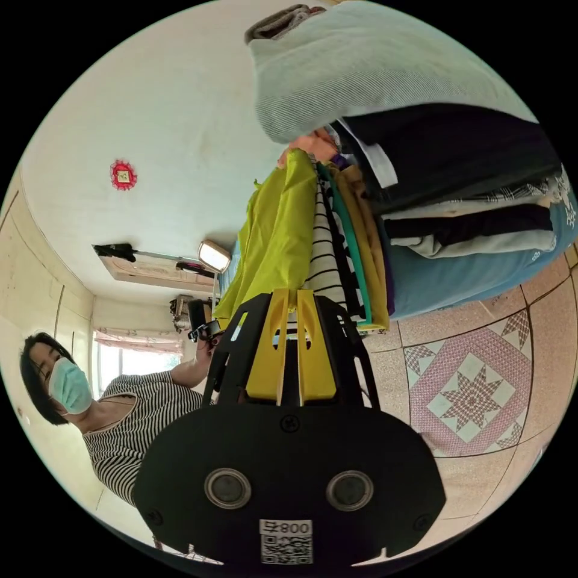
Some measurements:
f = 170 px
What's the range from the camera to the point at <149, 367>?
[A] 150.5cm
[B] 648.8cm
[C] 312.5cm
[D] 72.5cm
[C]
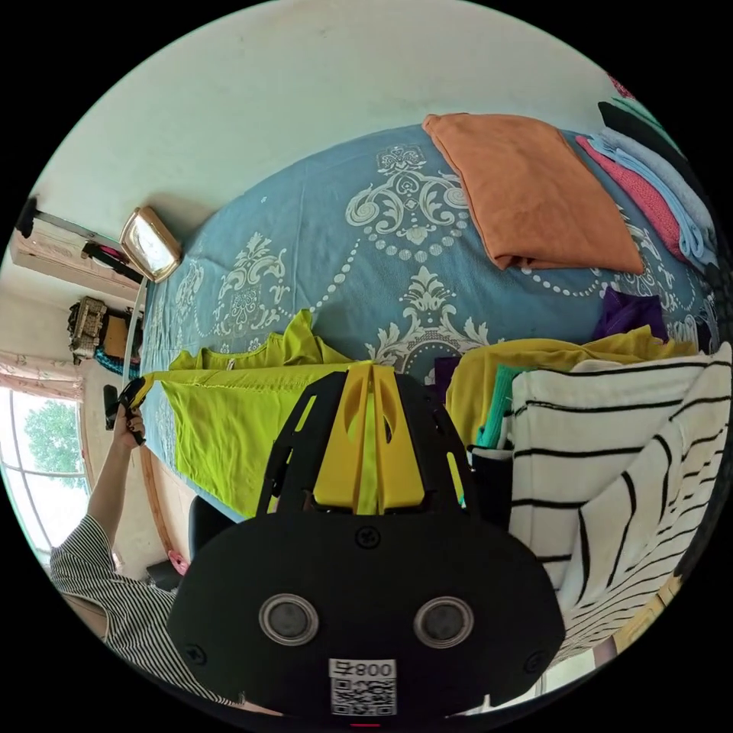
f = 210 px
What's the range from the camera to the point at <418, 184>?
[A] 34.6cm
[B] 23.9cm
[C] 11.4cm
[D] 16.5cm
[A]
